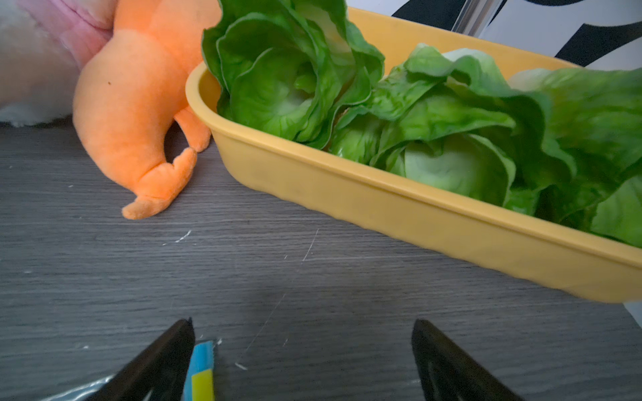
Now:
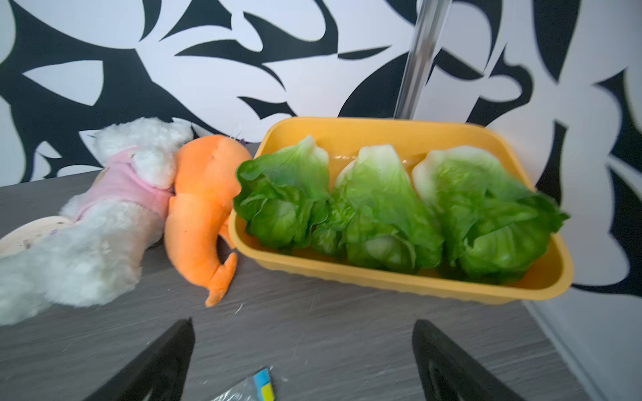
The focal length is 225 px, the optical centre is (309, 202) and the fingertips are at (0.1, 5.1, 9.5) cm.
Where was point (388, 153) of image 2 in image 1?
[465, 51]
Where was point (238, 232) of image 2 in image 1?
[202, 97]
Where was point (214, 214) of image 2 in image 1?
[171, 76]
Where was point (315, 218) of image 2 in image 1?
[346, 98]
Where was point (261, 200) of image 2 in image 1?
[257, 38]
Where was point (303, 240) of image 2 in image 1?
[314, 140]
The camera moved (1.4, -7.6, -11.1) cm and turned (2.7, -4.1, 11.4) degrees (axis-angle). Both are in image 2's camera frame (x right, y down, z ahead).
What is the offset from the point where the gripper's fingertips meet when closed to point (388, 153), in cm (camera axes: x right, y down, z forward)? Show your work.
Match in image 1: (465, 51)
Lens distortion: small
With the camera's turn undone = (465, 51) rotated by (-2.7, 4.1, -11.4) degrees = (451, 30)
Shift in y = 30 - 153 = -123 px
Pixels from centre = 30 - 202 = -172 px
Depth = (focal length · move down - pixels from centre · move ahead) / shift = (225 · (-7.6) - (-172) · (-11.1)) / (-123) = (-1710 - 1909.2) / (-123) = -3619.2 / (-123) = 29.4 cm
Right of the camera ≈ 10.3 cm
Down from the camera ≈ -5.9 cm
Offset = (right, down, depth) - fingertips = (10.3, -5.9, 29.4) - (0.1, 5.1, 9.5) = (10.2, -11.0, 19.9) cm
Would the fingertips close on that exact spot? no
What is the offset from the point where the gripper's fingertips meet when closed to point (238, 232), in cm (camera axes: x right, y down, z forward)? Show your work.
Match in image 1: (202, 97)
Lens distortion: small
With the camera's turn undone = (202, 97) rotated by (-2.7, 4.1, -11.4) degrees = (206, 133)
Shift in y = 133 - 232 = -99 px
Pixels from centre = 133 - 202 = -69 px
Depth = (focal length · move down - pixels from centre · move ahead) / shift = (225 · (-7.6) - (-69) · (-11.1)) / (-99) = (-1710 - 765.9) / (-99) = -2475.9 / (-99) = 25.0 cm
Right of the camera ≈ -7.9 cm
Down from the camera ≈ 3.1 cm
Offset = (right, down, depth) - fingertips = (-7.9, 3.1, 25.0) - (0.1, 5.1, 9.5) = (-8.0, -2.0, 15.5) cm
Would the fingertips close on that exact spot? no
